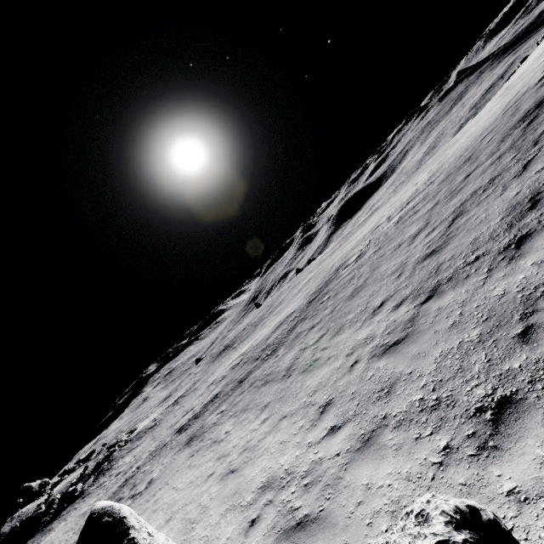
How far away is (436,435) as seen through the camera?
3982mm

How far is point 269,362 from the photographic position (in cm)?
1534

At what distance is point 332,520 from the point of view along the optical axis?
400 cm

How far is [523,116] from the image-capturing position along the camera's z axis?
11.6 metres

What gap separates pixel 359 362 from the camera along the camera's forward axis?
7.39m

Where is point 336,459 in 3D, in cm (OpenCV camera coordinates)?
(120, 350, 508)

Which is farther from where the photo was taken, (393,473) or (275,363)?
(275,363)

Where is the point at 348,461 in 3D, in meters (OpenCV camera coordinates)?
(1.35, 3.34, 4.79)

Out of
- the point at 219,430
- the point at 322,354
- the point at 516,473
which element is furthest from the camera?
the point at 219,430

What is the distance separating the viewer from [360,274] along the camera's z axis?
14.1 meters

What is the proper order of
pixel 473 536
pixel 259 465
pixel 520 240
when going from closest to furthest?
pixel 473 536 < pixel 520 240 < pixel 259 465

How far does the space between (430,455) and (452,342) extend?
2.20 metres

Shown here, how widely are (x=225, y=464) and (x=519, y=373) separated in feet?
27.0

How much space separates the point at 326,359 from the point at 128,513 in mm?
7194

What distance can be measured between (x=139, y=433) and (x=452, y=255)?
4131cm

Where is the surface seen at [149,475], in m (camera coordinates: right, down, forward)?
(-6.99, 11.58, 15.47)

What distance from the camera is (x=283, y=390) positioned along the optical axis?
1024 centimetres

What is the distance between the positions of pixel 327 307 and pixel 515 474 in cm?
1164

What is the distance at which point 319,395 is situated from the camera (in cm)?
772

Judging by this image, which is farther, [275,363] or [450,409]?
[275,363]

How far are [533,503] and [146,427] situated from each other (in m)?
42.3

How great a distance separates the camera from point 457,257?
24.5 feet

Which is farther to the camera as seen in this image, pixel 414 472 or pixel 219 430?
pixel 219 430
